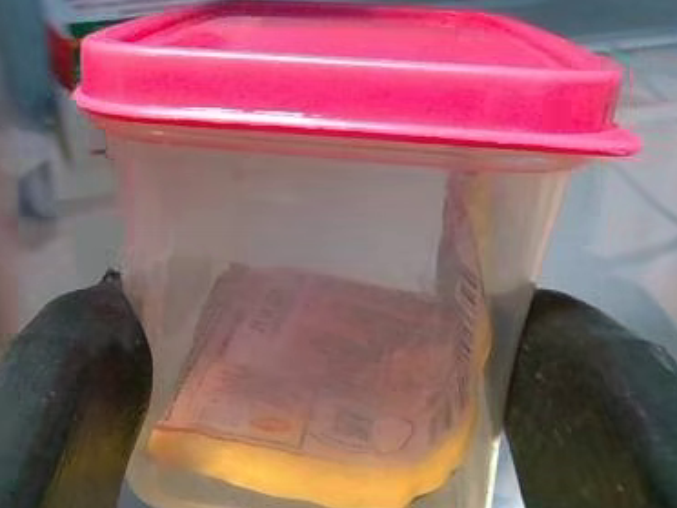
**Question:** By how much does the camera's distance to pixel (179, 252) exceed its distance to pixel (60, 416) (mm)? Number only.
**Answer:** 28

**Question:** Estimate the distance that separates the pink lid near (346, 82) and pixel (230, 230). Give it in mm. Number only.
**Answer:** 25

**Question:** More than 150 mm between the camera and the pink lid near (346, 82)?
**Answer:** No.

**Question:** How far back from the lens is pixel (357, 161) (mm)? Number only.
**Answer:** 82

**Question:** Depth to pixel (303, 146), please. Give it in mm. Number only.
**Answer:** 81

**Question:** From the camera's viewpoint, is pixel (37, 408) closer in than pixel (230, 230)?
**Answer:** Yes.

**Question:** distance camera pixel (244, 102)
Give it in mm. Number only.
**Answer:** 76

